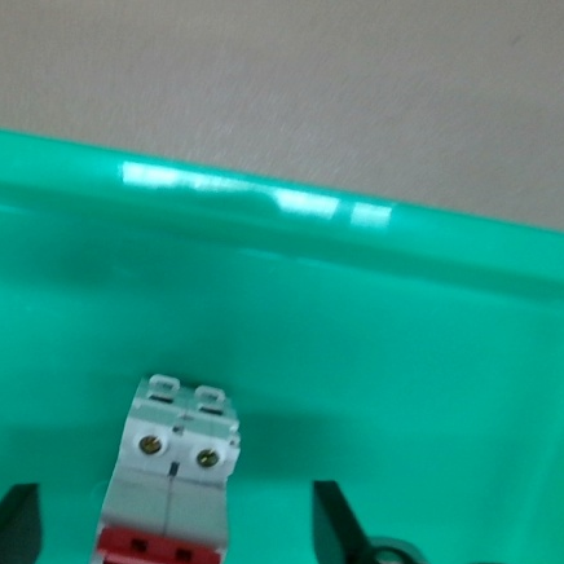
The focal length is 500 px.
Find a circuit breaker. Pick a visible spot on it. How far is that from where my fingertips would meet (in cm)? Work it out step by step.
Where the fingertips would meet: pixel (175, 494), depth ~ 16.4 cm
Circuit breaker: pixel (170, 516), depth ~ 13.5 cm
Ahead = object depth - fingertip depth = 13.5 - 16.4 = -2.9 cm
Right of the fingertips ~ 0.0 cm
Down from the fingertips ~ -0.4 cm
Straight-line distance = sqrt(ahead**2 + right**2 + down**2) = sqrt((-2.9)**2 + 0.0**2 + (-0.4)**2) = 2.9 cm
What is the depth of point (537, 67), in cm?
16.6
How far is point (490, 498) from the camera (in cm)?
19.7
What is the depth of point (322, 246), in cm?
16.7
